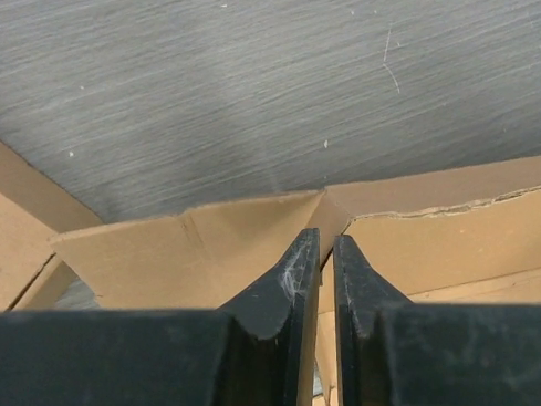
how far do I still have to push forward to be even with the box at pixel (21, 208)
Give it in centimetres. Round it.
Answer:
8 cm
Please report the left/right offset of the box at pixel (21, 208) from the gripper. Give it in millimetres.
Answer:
193 mm left
